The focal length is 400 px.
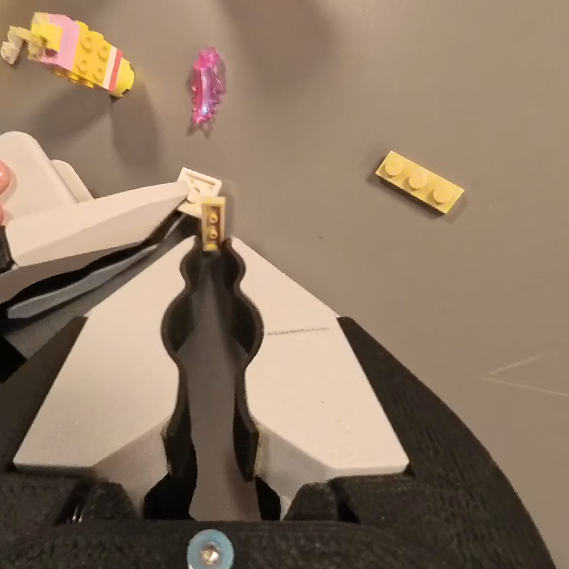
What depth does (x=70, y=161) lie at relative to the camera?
17.9cm

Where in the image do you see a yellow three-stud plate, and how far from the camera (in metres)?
(419, 181), 0.128 metres

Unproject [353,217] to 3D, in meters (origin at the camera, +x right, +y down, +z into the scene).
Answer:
(0.021, -0.023, 0.140)

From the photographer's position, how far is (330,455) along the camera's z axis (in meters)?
0.069

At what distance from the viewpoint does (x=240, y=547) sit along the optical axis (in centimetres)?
5.1

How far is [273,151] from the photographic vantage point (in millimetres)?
147

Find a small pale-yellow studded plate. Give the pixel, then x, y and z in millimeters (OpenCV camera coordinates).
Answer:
(213, 225), at (-28, -22, 147)

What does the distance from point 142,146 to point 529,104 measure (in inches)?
5.31

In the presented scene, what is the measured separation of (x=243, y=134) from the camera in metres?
0.150

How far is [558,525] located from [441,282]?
0.074m

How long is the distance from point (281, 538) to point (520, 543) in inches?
1.32

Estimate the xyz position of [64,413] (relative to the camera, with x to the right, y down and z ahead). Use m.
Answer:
(-0.040, 0.024, 0.067)

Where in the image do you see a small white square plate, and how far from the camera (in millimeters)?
(200, 184), 152 millimeters

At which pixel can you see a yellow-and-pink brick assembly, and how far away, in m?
(88, 55), 0.139 m

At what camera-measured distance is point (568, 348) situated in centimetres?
12.5

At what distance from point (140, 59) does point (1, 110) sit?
0.316ft

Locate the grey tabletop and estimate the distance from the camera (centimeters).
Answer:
(461, 6), 12.6 centimeters

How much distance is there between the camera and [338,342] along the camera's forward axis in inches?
3.62

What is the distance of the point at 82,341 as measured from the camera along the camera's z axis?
82mm
